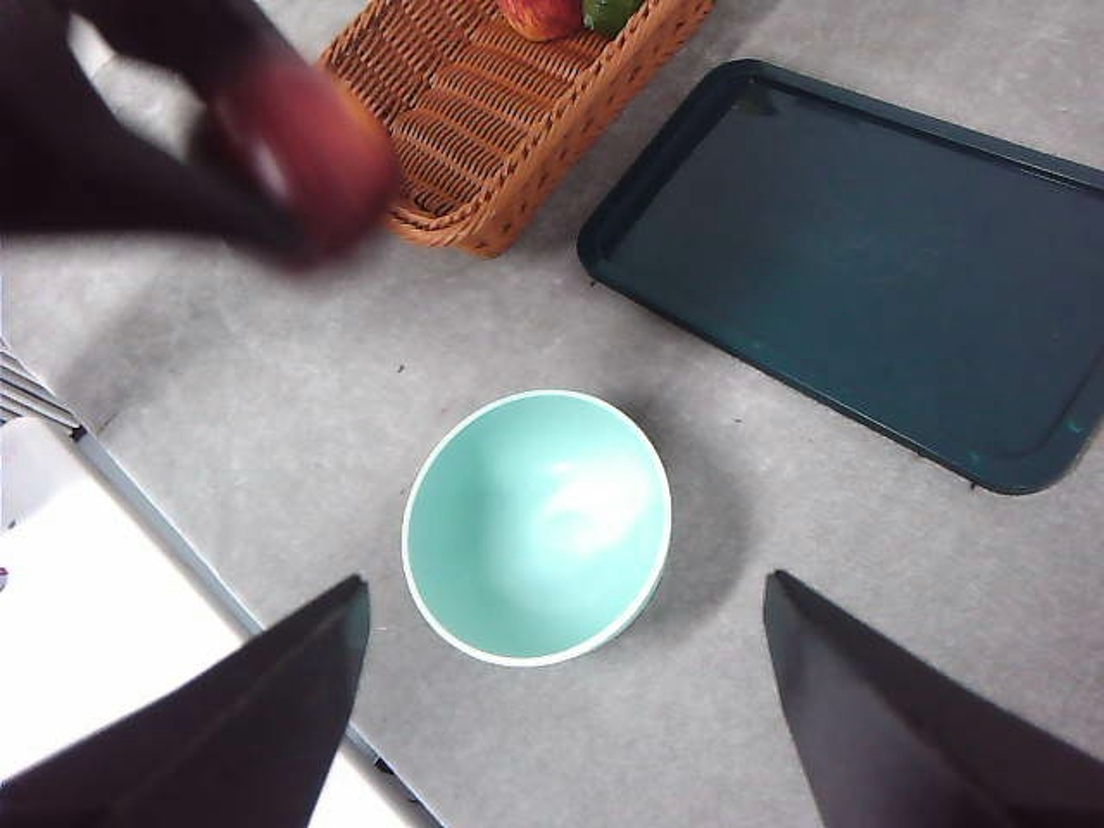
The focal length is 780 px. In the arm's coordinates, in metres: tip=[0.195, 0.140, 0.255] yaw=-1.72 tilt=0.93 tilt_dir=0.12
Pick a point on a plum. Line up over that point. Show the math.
Plum: pixel (309, 142)
Spot straight below the gripper: (757, 753)
Gap right in the image ≈ -0.056 m
Gap up in the image ≈ 0.104 m
Image right, in the arm's axes = (cos(yaw), sin(yaw)) = (cos(-1.72), sin(-1.72)) = (-0.149, -0.989)
Image up, in the arm's axes = (-sin(yaw), cos(yaw)) = (0.989, -0.149)
Move = gap right · image right + gap up · image up = -0.056 · (-0.149, -0.989) + 0.104 · (0.989, -0.149) = (0.111, 0.040) m
Target = tip + move = (0.195, 0.140) + (0.111, 0.040) = (0.306, 0.180) m
Length of the move = √(0.111² + 0.040²) = 0.118 m
Already lined up (within 0.02 m)? 0.118 ≥ 0.02, so no
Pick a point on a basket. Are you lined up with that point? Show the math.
Basket: pixel (494, 114)
Spot straight below the gripper: (757, 753)
Gap right in the image ≈ -0.121 m
Gap up in the image ≈ 0.381 m
Image right, in the arm's axes = (cos(yaw), sin(yaw)) = (cos(-1.72), sin(-1.72)) = (-0.149, -0.989)
Image up, in the arm's axes = (-sin(yaw), cos(yaw)) = (0.989, -0.149)
Move = gap right · image right + gap up · image up = -0.121 · (-0.149, -0.989) + 0.381 · (0.989, -0.149) = (0.395, 0.063) m
Target = tip + move = (0.195, 0.140) + (0.395, 0.063) = (0.590, 0.203) m
Length of the move = √(0.395² + 0.063²) = 0.400 m
Lined up (within 0.02 m)? 0.400 ≥ 0.02, so no
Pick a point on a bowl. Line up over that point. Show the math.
Bowl: pixel (537, 525)
Spot straight below the gripper: (757, 753)
Gap right in the image ≈ -0.092 m
Gap up in the image ≈ 0.103 m
Image right, in the arm's axes = (cos(yaw), sin(yaw)) = (cos(-1.72), sin(-1.72)) = (-0.149, -0.989)
Image up, in the arm's axes = (-sin(yaw), cos(yaw)) = (0.989, -0.149)
Move = gap right · image right + gap up · image up = -0.092 · (-0.149, -0.989) + 0.103 · (0.989, -0.149) = (0.116, 0.076) m
Target = tip + move = (0.195, 0.140) + (0.116, 0.076) = (0.311, 0.216) m
Length of the move = √(0.116² + 0.076²) = 0.139 m
Already lined up (within 0.02 m)? 0.139 ≥ 0.02, so no
